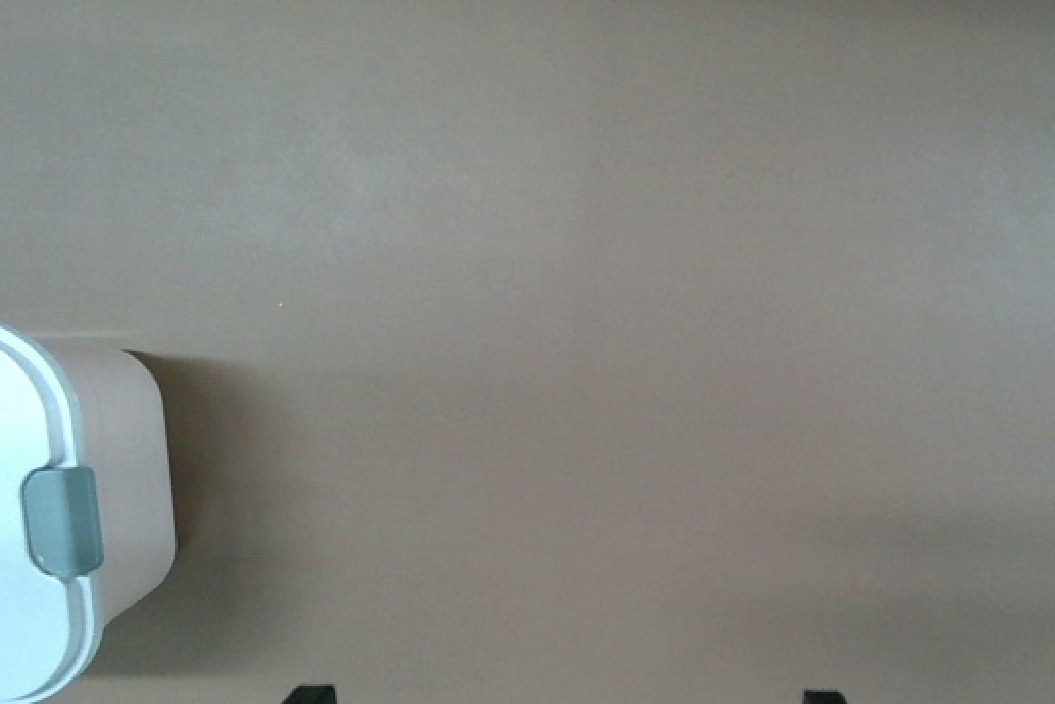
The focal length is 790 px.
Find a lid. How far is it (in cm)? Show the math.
Position in the image: (37, 541)
Opposite edges: (36, 345), (36, 700)
Size in the image = 700 - 345 = 355 px
True size: about 22.0 cm
Distance from the camera = focal length * true size / size in the image = 790 * 22.0 / 355 = 49.0 cm
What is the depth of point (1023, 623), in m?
0.625
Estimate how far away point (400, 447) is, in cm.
60.7
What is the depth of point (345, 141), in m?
0.573
